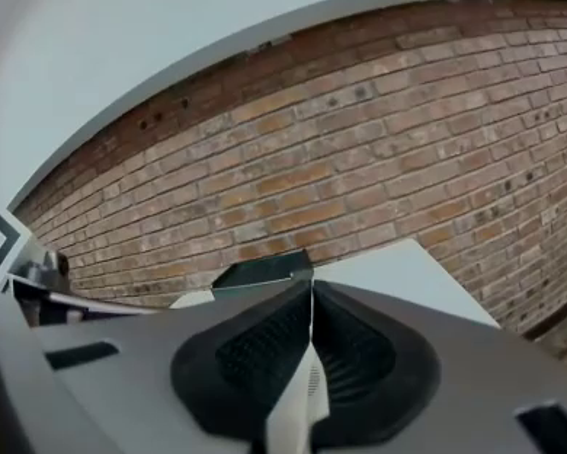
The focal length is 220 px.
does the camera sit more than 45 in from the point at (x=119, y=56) Nope.
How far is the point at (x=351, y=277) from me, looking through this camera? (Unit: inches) Estimated at 21.8 in.
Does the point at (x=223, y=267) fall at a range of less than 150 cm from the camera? Yep.
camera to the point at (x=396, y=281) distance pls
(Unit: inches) 18.0 in, roughly.
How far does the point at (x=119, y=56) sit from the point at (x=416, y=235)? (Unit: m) ~1.097 m
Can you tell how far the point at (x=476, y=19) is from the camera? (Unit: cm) Looks like 34.3 cm.
